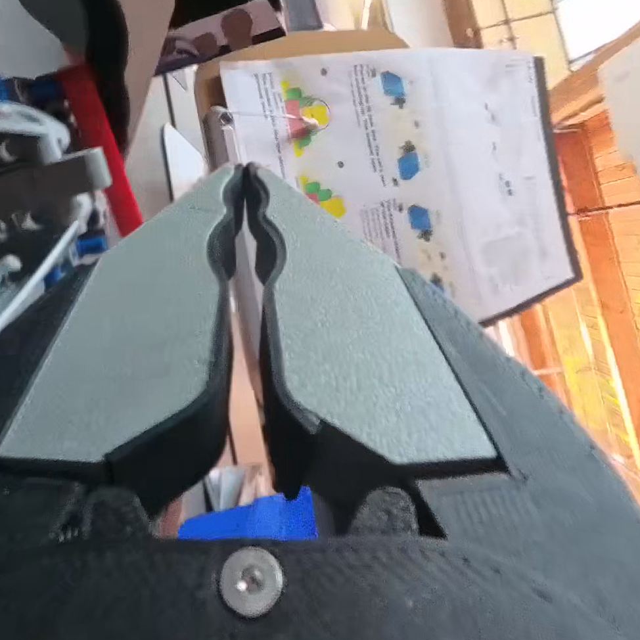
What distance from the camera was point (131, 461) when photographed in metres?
0.07

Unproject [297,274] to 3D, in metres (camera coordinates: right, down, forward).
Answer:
(-0.005, -0.009, 0.095)

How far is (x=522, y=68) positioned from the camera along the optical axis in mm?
628

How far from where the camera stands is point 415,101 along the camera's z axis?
0.51 meters

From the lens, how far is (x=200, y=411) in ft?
0.24

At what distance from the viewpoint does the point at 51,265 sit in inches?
4.06

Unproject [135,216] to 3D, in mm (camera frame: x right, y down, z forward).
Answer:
(-57, -32, 153)

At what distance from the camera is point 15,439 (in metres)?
0.07

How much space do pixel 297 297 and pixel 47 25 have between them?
0.438 feet

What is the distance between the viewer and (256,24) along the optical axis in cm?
27.4

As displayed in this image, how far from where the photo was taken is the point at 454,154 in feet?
1.79

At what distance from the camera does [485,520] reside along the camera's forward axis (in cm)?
6.7

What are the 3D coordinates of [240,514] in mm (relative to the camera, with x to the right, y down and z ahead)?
(-57, 124, 380)
